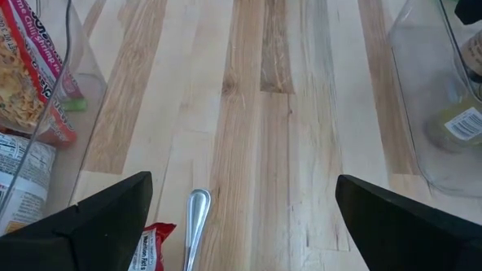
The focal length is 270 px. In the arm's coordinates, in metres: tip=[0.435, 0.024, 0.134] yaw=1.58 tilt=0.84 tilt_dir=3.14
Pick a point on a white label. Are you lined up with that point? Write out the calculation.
White label: pixel (464, 125)
Going straight down, the gripper lands at: (231, 236)
Gap right in the picture ~ 0.214 m
Gap up in the picture ~ 0.090 m
Picture right, in the arm's axes = (cos(yaw), sin(yaw)) = (cos(1.58), sin(1.58)) = (-0.009, 1.000)
Picture up, in the arm's axes = (-sin(yaw), cos(yaw)) = (-1.000, -0.009)
Move = gap right * picture right + gap up * picture up = 0.214 * (-0.009, 1.000) + 0.090 * (-1.000, -0.009) = (-0.092, 0.213) m
Goal = tip + move = (0.435, 0.024) + (-0.092, 0.213) = (0.343, 0.237) m
Distance to move = sqrt((-0.092)**2 + 0.213**2) = 0.232 m
Lined up (within 0.02 m)? 0.232 >= 0.02, so no
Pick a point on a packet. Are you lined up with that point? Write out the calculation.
Packet: pixel (146, 267)
Going straight down, the gripper lands at: (231, 236)
Gap right in the picture ~ -0.060 m
Gap up in the picture ~ -0.028 m
Picture right, in the arm's axes = (cos(yaw), sin(yaw)) = (cos(1.58), sin(1.58)) = (-0.009, 1.000)
Picture up, in the arm's axes = (-sin(yaw), cos(yaw)) = (-1.000, -0.009)
Move = gap right * picture right + gap up * picture up = -0.060 * (-0.009, 1.000) + (-0.028) * (-1.000, -0.009) = (0.029, -0.060) m
Goal = tip + move = (0.435, 0.024) + (0.029, -0.060) = (0.464, -0.036) m
Distance to move = sqrt(0.029**2 + (-0.060)**2) = 0.067 m
Lined up (within 0.02 m)? 0.067 >= 0.02, so no
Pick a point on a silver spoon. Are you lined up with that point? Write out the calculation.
Silver spoon: pixel (199, 203)
Going straight down, the gripper lands at: (231, 236)
Gap right in the picture ~ -0.030 m
Gap up in the picture ~ 0.028 m
Picture right, in the arm's axes = (cos(yaw), sin(yaw)) = (cos(1.58), sin(1.58)) = (-0.009, 1.000)
Picture up, in the arm's axes = (-sin(yaw), cos(yaw)) = (-1.000, -0.009)
Move = gap right * picture right + gap up * picture up = -0.030 * (-0.009, 1.000) + 0.028 * (-1.000, -0.009) = (-0.028, -0.030) m
Goal = tip + move = (0.435, 0.024) + (-0.028, -0.030) = (0.407, -0.006) m
Distance to move = sqrt((-0.028)**2 + (-0.030)**2) = 0.041 m
Lined up (within 0.02 m)? 0.041 >= 0.02, so no
